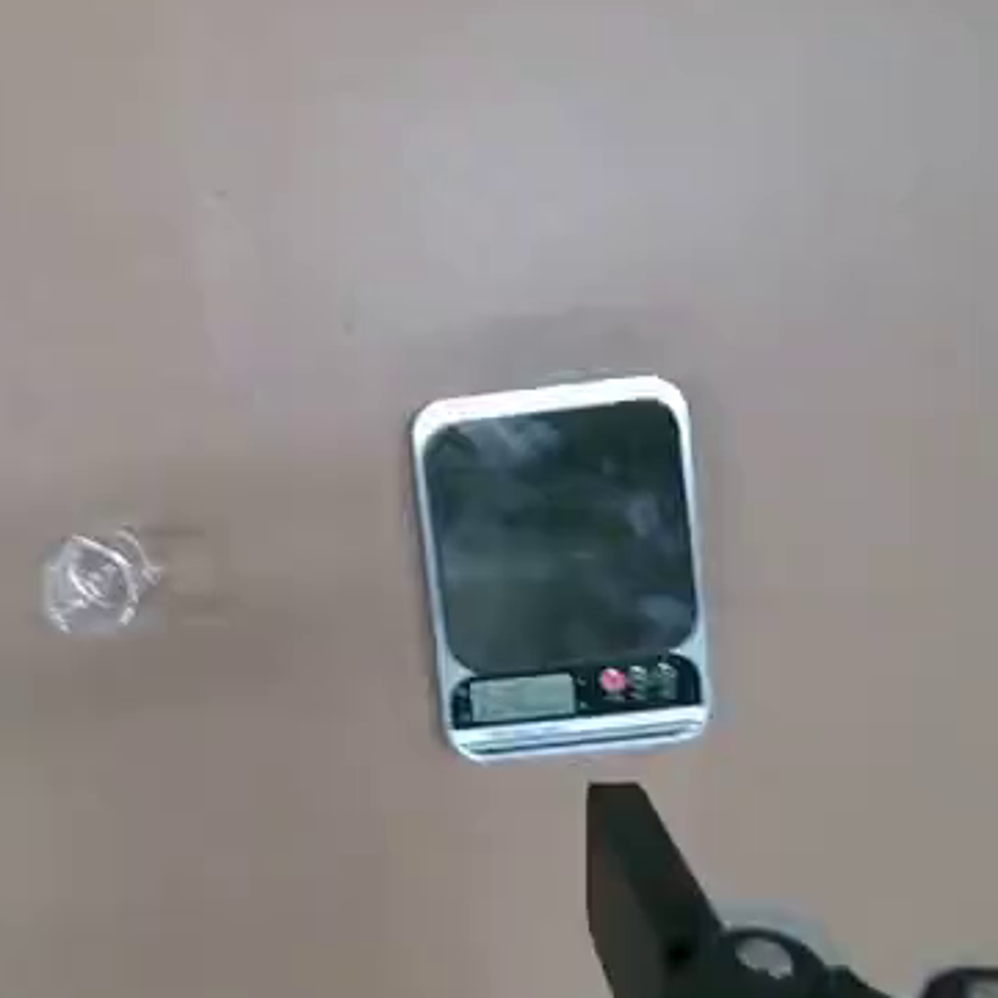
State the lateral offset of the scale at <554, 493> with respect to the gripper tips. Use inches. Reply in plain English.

Taken left-right from the claw, the scale at <554, 493> is located 4.8 inches right.

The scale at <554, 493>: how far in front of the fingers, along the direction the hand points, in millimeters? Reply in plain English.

The approach depth from the fingertips to the scale at <554, 493> is about 420 millimeters.

